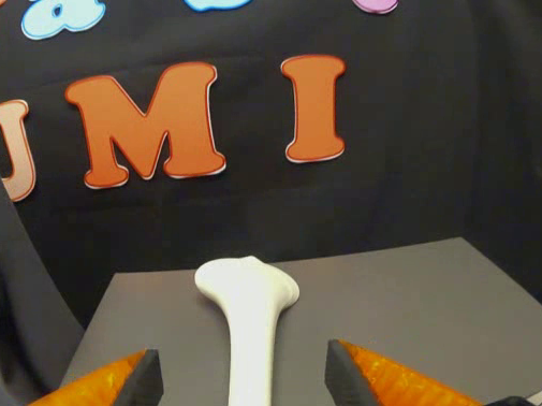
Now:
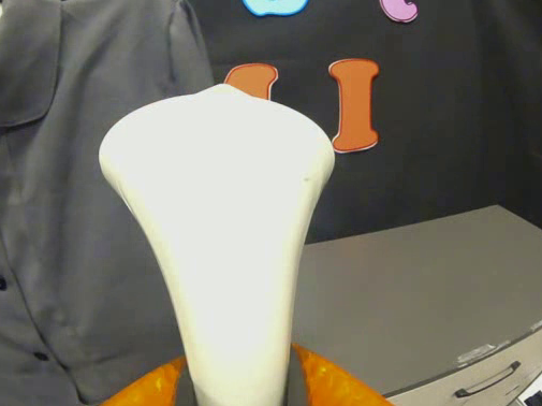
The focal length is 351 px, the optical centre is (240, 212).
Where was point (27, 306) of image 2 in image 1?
out of view
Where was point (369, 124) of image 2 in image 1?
[333, 129]
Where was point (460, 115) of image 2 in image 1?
[451, 122]
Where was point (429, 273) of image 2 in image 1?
[295, 330]
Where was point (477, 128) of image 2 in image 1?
[472, 137]
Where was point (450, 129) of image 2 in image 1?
[437, 138]
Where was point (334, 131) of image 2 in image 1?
[288, 138]
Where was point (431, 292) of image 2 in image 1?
[277, 360]
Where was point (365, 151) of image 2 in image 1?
[328, 162]
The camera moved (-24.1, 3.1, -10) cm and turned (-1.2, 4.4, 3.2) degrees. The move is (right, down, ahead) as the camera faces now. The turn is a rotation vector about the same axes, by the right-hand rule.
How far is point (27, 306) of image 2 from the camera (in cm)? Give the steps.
In image 1: out of view, so can't triangulate
Estimated depth ≈ 28.1 cm
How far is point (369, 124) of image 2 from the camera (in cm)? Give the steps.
In image 1: (333, 129)
Lens distortion: too large to triangulate
Estimated depth ≈ 103.1 cm
